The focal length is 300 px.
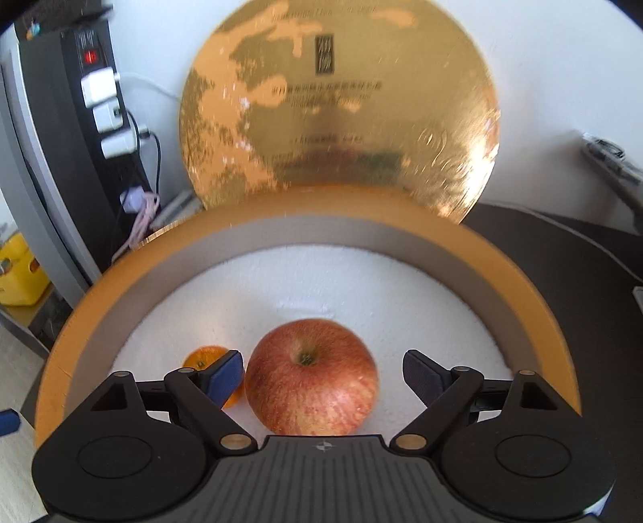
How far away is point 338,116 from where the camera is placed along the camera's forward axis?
288 mm

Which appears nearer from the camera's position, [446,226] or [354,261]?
[446,226]

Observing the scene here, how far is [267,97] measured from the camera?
294 mm

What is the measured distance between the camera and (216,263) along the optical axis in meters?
0.321

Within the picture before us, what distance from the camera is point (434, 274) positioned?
278 mm

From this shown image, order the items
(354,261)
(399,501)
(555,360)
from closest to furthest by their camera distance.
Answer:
(399,501) < (555,360) < (354,261)

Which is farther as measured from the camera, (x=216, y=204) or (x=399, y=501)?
(x=216, y=204)

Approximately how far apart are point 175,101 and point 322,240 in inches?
14.50

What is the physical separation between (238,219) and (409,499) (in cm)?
30.0

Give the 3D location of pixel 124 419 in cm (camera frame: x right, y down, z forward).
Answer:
(-4.8, 3.4, 5.6)

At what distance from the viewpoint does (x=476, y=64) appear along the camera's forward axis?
0.221m

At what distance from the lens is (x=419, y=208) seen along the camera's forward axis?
10.50 inches

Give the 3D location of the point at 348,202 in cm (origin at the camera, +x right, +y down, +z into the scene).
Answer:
(2.9, -8.2, 30.1)

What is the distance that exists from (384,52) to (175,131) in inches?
14.91

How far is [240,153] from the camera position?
0.326m

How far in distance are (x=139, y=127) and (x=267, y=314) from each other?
0.374m

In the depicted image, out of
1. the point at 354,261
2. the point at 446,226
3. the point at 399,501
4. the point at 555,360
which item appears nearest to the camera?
the point at 399,501

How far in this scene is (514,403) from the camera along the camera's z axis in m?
0.063

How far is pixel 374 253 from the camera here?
1.024ft

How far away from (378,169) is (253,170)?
14.5cm

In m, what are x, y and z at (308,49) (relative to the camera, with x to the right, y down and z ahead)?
(-0.012, -0.257, 0.256)

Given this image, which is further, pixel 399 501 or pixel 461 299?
pixel 461 299

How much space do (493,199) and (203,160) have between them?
0.437 meters
